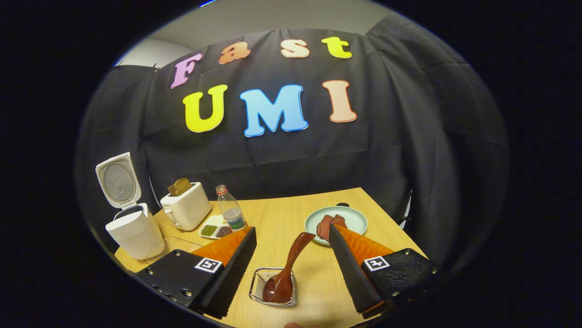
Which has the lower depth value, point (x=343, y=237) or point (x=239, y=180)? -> point (x=343, y=237)
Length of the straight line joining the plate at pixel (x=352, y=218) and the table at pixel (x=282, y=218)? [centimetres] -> roughly 25.6 cm
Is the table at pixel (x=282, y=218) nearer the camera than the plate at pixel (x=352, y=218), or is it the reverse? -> the plate
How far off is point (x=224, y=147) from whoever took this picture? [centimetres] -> roughly 76.2 cm
